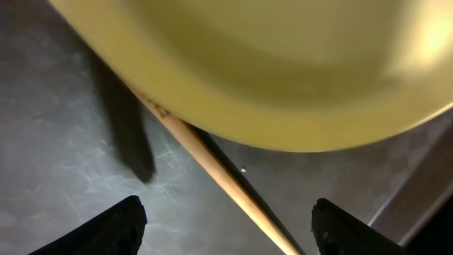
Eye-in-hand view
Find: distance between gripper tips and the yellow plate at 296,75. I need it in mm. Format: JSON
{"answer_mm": 62}
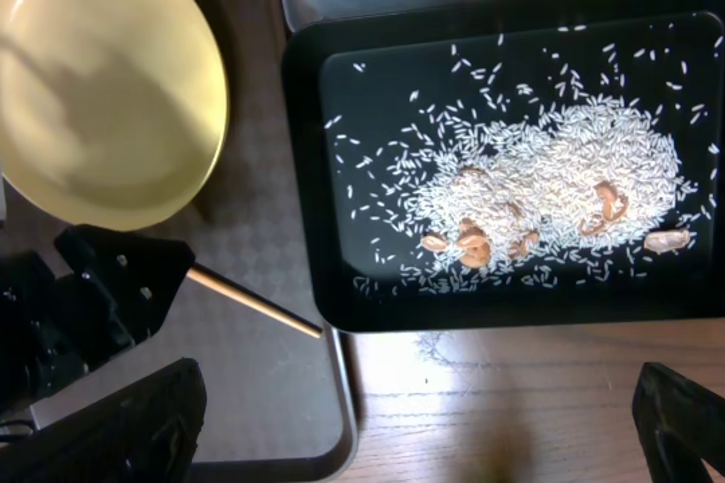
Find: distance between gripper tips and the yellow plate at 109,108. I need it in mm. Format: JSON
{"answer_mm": 321}
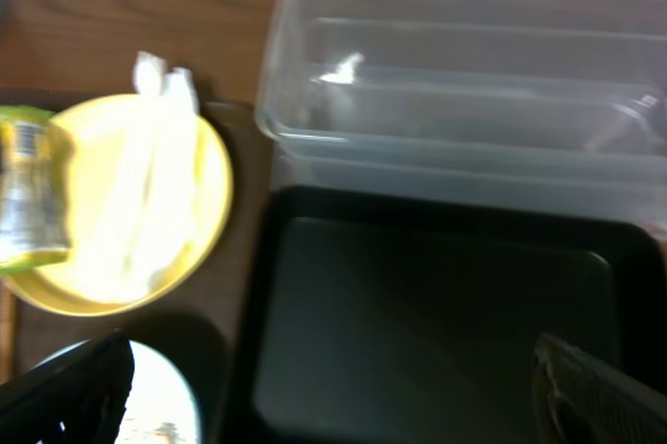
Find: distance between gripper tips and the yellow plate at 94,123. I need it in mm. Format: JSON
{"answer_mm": 336}
